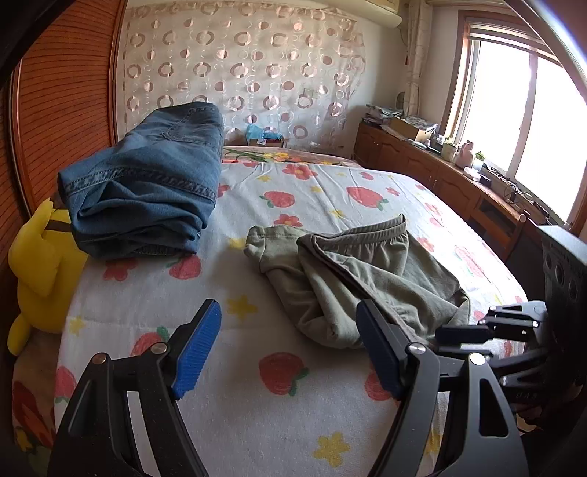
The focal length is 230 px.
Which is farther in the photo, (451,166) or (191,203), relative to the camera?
(451,166)

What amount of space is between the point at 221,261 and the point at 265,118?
190.7 centimetres

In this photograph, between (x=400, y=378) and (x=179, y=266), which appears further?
(x=179, y=266)

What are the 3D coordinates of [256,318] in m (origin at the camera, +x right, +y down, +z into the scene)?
(-0.025, 0.056, 0.172)

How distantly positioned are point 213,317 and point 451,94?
2.184 meters

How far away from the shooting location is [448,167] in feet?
3.716

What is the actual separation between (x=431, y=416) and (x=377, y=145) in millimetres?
2082

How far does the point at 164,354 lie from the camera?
0.229 feet

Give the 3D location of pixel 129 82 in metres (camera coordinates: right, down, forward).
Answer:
(-1.317, -1.368, 1.158)

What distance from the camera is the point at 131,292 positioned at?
16.5 cm

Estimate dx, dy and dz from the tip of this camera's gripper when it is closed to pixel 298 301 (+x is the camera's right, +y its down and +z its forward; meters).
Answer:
(0.008, 0.006, 0.039)

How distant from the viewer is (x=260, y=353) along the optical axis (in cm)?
15.0

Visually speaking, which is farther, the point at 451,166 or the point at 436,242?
the point at 451,166

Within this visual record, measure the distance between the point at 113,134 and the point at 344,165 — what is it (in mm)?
1363

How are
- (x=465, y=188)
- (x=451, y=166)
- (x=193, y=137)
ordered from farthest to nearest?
(x=451, y=166), (x=465, y=188), (x=193, y=137)

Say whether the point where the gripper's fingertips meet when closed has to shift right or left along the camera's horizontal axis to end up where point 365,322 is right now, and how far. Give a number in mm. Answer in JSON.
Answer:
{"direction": "right", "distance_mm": 37}

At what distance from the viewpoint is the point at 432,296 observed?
18.7 centimetres

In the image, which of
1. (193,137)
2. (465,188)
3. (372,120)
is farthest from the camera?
(372,120)

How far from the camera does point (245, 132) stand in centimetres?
178.3

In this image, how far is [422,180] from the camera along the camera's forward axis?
1.362 meters

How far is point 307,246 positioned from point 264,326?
74 millimetres

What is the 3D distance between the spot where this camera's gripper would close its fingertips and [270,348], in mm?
47

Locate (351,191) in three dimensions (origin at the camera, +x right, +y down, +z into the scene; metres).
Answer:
(0.110, -0.095, 0.374)

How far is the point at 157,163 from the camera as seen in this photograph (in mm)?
172

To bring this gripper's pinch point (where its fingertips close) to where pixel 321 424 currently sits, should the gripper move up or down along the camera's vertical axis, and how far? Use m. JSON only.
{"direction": "down", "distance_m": 0.081}

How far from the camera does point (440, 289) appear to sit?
8.48 inches

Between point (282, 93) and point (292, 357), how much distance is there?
202.6 cm
